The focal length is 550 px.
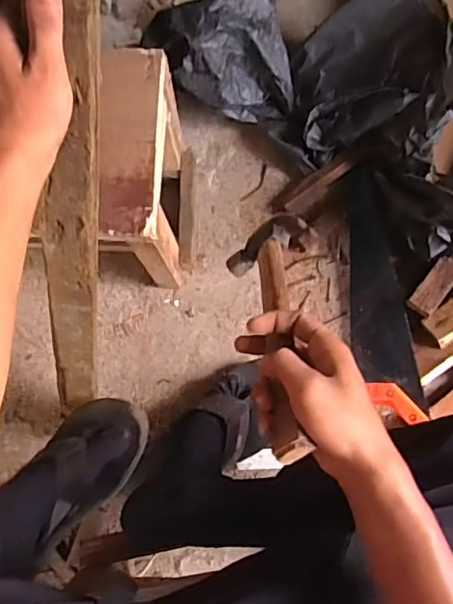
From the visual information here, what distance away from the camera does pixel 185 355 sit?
77.7 cm

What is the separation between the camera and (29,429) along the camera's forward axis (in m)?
0.760

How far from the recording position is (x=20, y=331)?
0.791m

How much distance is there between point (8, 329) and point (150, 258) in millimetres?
327

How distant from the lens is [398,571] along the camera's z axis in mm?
358

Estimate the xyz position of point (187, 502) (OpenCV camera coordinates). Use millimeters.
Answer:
(-46, 238, 634)

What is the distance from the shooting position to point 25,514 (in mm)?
559

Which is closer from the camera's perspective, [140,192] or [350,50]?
[140,192]

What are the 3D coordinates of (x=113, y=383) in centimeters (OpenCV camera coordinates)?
(-15.8, 11.7, 77.1)

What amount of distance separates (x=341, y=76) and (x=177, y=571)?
740 millimetres

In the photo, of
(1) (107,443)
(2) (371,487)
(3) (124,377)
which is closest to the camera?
(2) (371,487)

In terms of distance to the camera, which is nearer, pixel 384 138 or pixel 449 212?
pixel 449 212

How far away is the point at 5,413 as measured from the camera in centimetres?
75.7

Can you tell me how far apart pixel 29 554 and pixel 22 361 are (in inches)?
11.62

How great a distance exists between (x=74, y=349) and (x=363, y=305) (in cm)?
39.7

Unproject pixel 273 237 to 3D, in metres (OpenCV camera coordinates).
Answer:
(0.045, -0.059, 0.522)

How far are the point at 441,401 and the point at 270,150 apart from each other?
0.445m

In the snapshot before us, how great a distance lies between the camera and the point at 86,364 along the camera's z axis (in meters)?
0.629

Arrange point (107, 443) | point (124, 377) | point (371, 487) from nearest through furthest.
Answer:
point (371, 487)
point (107, 443)
point (124, 377)

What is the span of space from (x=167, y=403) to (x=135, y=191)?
0.990 feet

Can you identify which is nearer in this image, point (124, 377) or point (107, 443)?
point (107, 443)

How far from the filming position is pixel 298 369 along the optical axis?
37.0 cm

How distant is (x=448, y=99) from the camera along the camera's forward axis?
727 mm
